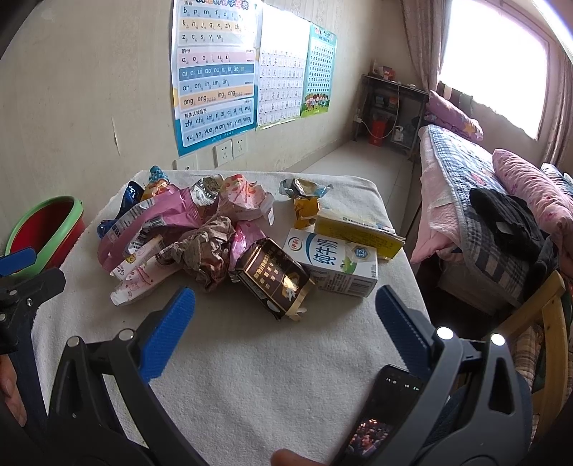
What distance is pixel 431,106 from the camera at in m? 1.435
Tell me the distance from the viewpoint to pixel 370,363. Use m. 0.177
How far into the scene is pixel 469,288, counting from the camera in m? 0.325
Which of pixel 102,215 and pixel 215,386 is at the front, depth-wise? pixel 215,386
